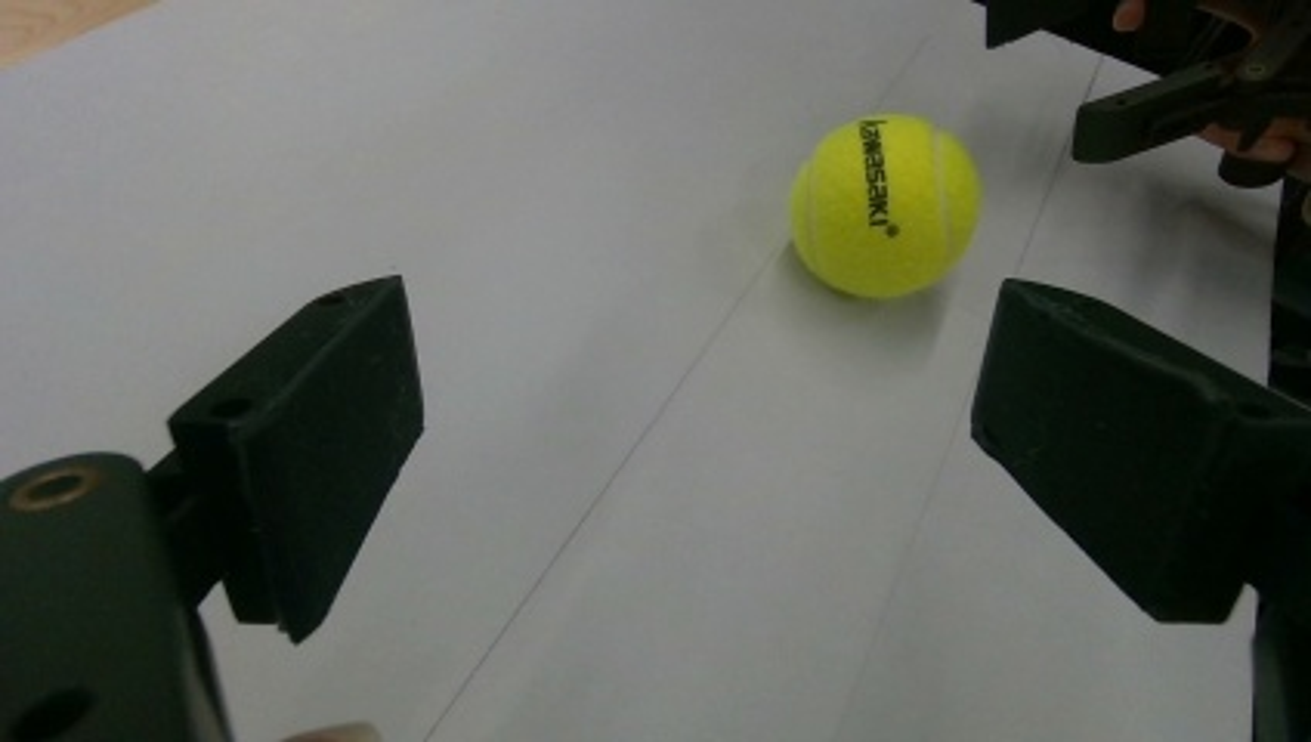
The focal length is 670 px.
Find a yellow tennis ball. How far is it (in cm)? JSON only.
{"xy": [885, 190], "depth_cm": 22.0}
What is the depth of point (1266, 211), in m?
0.348
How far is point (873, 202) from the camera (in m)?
0.222
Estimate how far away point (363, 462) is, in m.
0.084
